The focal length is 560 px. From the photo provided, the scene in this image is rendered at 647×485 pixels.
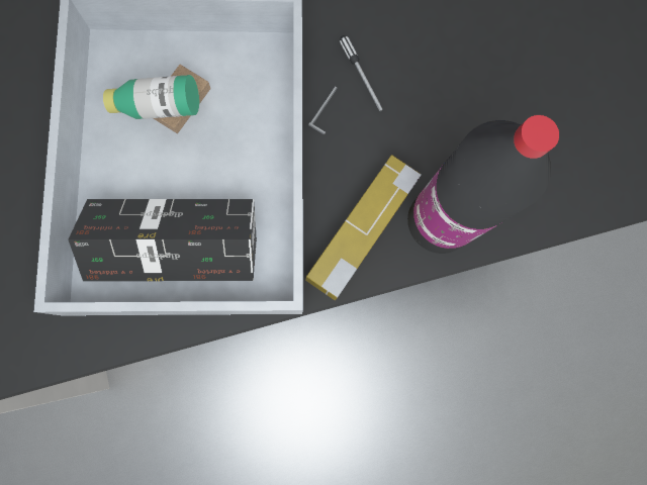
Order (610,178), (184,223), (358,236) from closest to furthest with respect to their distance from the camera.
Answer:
(184,223), (358,236), (610,178)

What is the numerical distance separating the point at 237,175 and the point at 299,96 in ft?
0.44

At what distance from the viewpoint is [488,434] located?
143.5 cm

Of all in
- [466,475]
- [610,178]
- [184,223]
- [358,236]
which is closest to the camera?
[184,223]

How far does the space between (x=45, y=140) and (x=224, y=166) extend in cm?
23.8

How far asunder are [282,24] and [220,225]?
308 mm

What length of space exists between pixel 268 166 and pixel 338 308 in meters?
0.79

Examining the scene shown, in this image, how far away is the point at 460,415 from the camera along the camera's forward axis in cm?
144.0

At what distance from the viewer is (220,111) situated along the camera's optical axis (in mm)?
754

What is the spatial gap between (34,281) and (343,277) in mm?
388

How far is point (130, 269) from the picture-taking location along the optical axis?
648 millimetres

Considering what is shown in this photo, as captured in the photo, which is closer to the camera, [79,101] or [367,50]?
[79,101]

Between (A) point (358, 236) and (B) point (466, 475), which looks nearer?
(A) point (358, 236)

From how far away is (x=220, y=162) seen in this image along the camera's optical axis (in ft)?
2.43

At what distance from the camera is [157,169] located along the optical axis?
0.73 metres

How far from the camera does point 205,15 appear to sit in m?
0.74

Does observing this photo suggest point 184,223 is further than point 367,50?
No

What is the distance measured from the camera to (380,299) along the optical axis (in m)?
1.49

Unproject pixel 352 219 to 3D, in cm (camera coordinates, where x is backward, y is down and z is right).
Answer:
(-69.5, -2.8, 3.6)

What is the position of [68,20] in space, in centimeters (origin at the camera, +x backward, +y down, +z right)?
(-69.3, -27.5, -31.6)

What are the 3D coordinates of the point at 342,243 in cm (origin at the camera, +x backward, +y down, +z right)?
(-68.9, 0.1, 2.3)

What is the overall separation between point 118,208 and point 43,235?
0.286 ft

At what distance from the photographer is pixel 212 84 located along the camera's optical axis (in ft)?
2.49
